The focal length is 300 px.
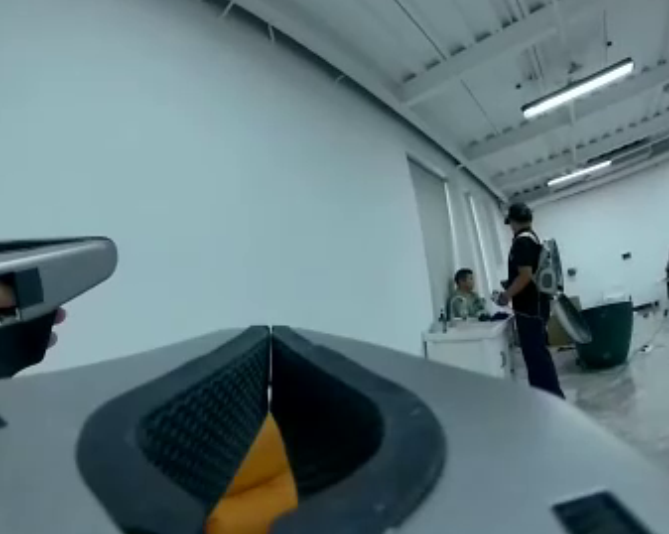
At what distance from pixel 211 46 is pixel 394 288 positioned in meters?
1.89

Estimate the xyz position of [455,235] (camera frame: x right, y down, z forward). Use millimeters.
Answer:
(1588, -362, 3963)

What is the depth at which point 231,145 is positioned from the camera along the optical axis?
4.019 ft

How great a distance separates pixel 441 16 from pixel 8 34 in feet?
8.38

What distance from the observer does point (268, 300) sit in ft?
4.31

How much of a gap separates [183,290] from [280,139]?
3.076 feet

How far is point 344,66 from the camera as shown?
6.121 feet

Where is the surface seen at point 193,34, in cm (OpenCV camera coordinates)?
(-67.9, -114.0, 108.1)

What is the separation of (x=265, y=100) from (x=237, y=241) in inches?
32.45

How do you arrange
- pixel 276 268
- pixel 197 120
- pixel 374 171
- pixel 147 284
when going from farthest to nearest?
pixel 374 171, pixel 276 268, pixel 197 120, pixel 147 284

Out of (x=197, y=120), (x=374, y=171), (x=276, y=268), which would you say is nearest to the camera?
(x=197, y=120)

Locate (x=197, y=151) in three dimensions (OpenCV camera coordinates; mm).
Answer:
(-563, -460, 1087)

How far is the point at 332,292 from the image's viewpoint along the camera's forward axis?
1.65m

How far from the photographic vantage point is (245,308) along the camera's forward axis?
1.22 metres

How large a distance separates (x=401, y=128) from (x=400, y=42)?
38.31 inches

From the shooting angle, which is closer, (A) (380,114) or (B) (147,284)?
(B) (147,284)

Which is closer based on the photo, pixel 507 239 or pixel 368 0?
pixel 368 0

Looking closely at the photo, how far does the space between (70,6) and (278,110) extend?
3.873ft

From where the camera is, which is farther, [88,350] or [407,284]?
[407,284]

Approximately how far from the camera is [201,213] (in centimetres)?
108.9

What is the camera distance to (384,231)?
84.75 inches

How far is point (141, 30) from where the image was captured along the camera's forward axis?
0.87 meters

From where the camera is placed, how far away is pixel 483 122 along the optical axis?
324.2cm
